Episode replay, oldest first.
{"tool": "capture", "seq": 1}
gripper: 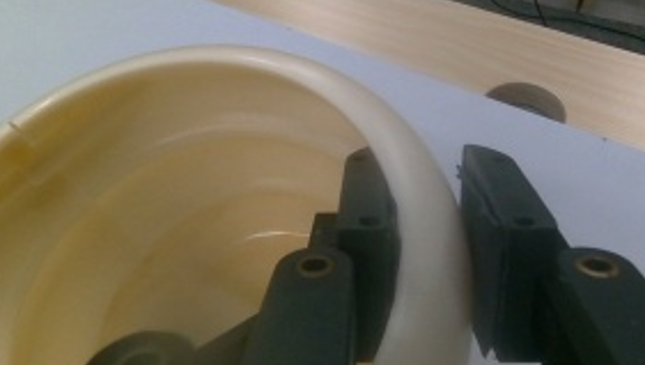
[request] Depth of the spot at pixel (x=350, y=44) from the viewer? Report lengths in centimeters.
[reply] 34.0 cm
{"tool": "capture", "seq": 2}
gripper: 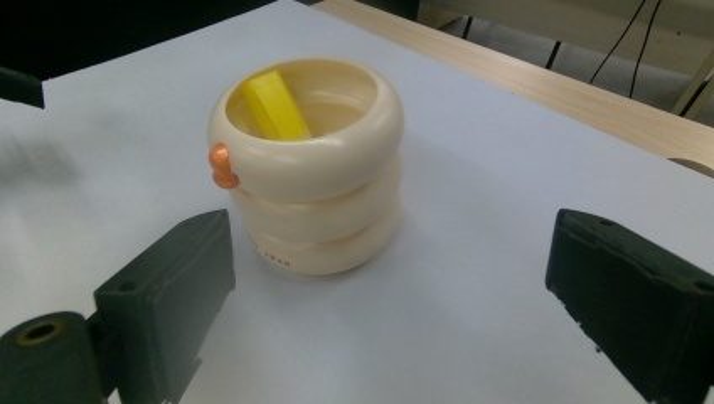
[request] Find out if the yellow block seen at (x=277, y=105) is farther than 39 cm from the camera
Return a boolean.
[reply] false
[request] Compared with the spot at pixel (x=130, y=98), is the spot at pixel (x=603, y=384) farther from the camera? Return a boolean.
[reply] false
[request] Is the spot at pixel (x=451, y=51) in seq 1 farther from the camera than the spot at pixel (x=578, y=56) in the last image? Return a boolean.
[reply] false
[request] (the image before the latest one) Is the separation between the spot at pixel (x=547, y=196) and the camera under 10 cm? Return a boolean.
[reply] false
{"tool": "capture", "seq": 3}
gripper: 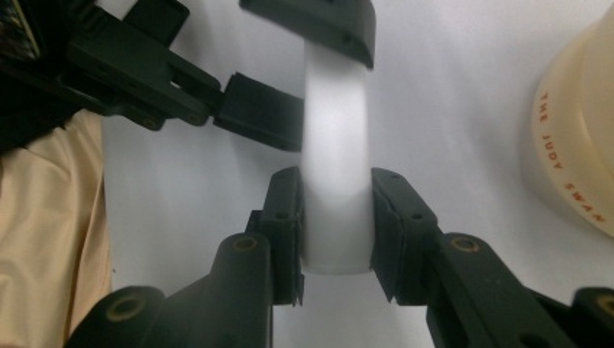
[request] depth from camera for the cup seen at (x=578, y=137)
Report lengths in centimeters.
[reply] 11.1 cm
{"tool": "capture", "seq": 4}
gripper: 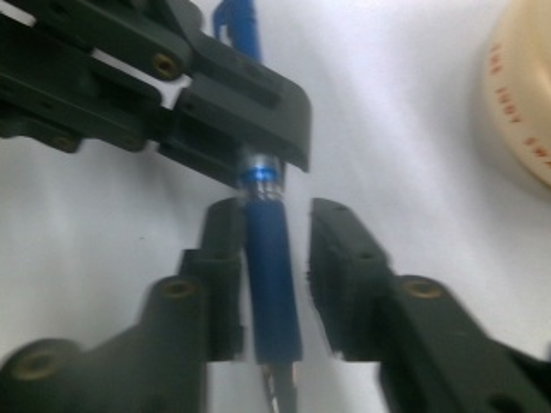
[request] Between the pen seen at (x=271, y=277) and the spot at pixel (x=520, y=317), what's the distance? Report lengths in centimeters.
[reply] 10.5 cm
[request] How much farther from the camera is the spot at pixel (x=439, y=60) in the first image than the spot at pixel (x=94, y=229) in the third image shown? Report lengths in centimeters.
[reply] 4.4 cm
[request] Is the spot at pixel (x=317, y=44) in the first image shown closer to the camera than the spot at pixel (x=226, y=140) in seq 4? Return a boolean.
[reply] false
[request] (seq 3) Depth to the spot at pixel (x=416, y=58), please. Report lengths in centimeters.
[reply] 16.1 cm
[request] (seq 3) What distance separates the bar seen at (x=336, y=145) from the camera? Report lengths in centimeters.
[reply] 8.0 cm
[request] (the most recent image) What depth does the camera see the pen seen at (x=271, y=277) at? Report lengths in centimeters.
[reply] 8.3 cm
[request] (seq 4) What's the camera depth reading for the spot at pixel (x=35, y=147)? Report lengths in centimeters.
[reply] 16.7 cm
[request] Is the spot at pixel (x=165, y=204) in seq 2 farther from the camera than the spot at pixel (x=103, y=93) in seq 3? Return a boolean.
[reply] true
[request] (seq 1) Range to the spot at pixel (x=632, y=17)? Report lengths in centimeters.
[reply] 128.6 cm
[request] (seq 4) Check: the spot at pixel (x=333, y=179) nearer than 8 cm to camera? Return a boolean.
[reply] false
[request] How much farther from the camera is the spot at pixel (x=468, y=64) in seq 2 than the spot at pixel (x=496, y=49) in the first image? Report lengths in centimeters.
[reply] 11.4 cm
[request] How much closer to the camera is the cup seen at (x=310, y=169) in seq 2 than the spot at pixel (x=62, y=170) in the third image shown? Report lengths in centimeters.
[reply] 13.1 cm
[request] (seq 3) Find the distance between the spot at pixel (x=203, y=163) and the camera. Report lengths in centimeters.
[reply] 17.6 cm
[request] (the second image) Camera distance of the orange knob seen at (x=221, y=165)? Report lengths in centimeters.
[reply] 16.6 cm
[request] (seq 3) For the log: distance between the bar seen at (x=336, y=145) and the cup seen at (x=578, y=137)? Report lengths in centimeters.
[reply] 9.4 cm
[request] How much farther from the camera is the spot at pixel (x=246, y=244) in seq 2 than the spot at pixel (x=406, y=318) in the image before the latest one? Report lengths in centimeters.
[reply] 10.4 cm
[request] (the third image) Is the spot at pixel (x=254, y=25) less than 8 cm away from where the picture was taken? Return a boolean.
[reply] false
